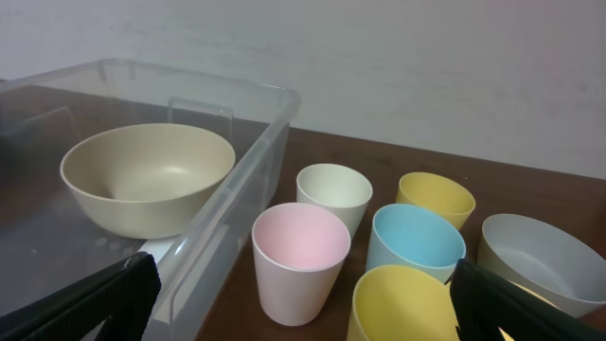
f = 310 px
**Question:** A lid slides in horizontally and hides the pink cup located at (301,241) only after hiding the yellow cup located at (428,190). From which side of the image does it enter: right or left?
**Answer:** right

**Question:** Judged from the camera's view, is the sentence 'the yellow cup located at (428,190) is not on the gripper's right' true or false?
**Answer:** false

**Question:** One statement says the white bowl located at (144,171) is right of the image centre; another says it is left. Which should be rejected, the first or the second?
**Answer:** the first

